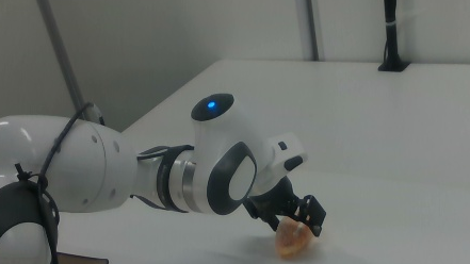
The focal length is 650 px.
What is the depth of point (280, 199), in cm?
108.6
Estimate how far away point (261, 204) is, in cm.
109.1
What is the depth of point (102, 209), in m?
0.763
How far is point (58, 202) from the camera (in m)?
0.708
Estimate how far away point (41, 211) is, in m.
0.630
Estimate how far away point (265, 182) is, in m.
1.039
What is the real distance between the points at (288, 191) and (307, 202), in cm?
3.8
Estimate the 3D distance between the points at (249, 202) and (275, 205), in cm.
9.0
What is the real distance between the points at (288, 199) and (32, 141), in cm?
51.9
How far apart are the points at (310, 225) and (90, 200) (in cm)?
49.5
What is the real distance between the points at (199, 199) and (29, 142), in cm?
31.4
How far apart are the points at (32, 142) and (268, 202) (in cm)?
48.9
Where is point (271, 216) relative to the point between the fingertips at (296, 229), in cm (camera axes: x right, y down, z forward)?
-4.8, -2.4, 0.1
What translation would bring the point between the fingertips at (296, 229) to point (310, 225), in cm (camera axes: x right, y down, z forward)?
2.1, -1.1, -6.5
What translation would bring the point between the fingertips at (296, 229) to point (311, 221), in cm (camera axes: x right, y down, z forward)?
2.2, -1.6, -6.7
